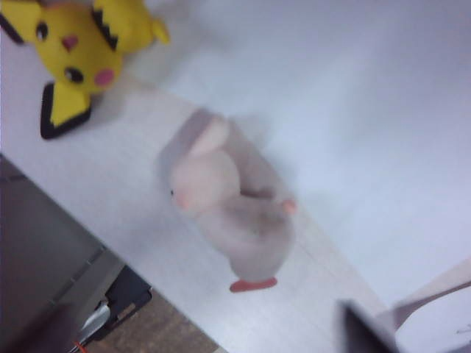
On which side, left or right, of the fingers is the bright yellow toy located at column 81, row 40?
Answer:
My answer: left.
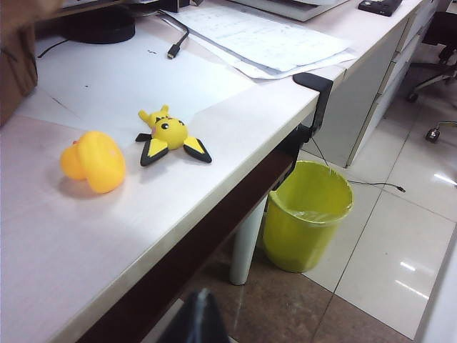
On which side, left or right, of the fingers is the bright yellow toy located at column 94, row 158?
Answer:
My answer: left.
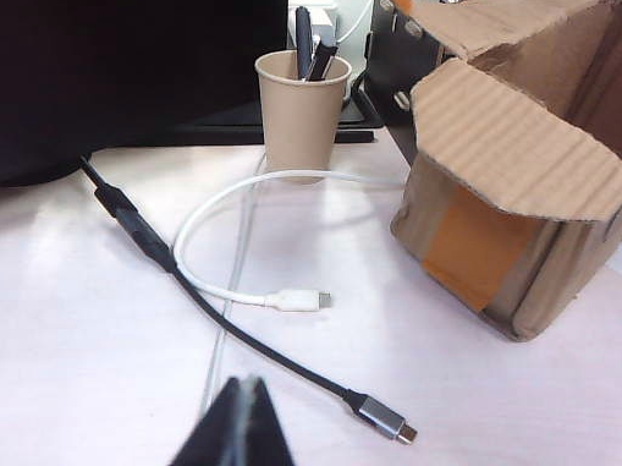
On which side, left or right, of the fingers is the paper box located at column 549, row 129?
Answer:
My answer: right.
